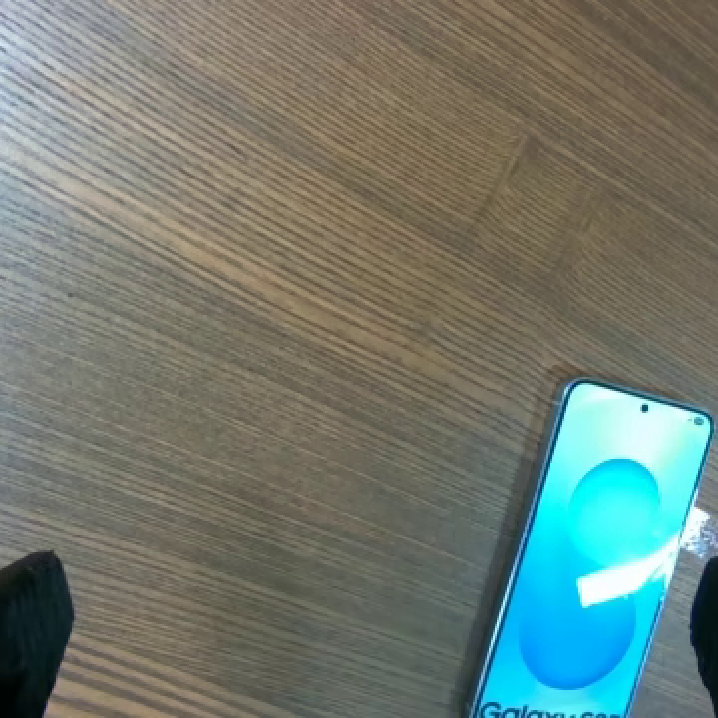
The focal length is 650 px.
how far do the fingers have to go forward to get to the phone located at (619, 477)
Round it.

Roughly 13 centimeters.

Does the end effector need a leftward or rightward shift to align with the phone?

Right.

